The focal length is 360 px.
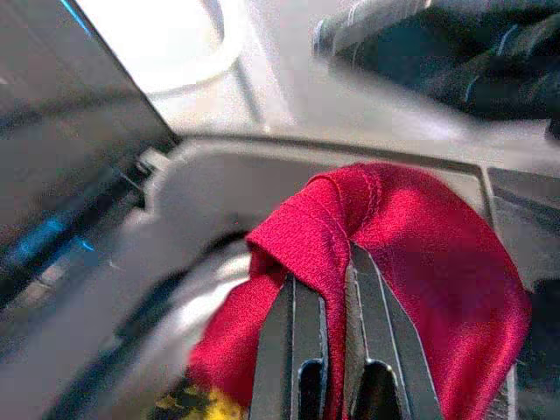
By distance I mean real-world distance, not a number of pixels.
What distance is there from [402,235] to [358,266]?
0.03 meters

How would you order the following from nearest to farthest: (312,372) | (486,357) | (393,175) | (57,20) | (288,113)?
(312,372) → (486,357) → (393,175) → (57,20) → (288,113)

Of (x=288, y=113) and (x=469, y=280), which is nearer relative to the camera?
(x=469, y=280)

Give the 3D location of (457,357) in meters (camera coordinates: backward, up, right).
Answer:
(-0.098, -0.041, 0.048)

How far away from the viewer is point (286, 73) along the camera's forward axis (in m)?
0.64

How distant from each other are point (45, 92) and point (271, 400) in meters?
0.30

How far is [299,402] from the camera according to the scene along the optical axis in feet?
0.21

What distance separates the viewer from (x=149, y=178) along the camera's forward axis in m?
0.32

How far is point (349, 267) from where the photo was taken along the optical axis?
87 millimetres

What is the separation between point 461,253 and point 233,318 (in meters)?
0.07

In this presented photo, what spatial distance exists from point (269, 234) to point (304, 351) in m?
0.03

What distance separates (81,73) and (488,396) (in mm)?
330

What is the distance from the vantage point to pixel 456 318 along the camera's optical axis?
0.10 meters

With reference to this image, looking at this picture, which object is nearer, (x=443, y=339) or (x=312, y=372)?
(x=312, y=372)

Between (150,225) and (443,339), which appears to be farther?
(150,225)

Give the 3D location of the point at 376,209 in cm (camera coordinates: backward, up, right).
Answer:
(-11.9, 0.0, 3.1)

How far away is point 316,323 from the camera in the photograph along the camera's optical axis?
73 mm

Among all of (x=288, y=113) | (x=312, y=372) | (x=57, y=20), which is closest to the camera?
(x=312, y=372)

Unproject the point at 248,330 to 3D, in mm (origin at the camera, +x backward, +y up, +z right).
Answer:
(-93, -32, -9)

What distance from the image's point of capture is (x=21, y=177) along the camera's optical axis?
264 mm

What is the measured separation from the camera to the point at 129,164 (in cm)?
32.1

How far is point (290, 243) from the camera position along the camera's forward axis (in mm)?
88
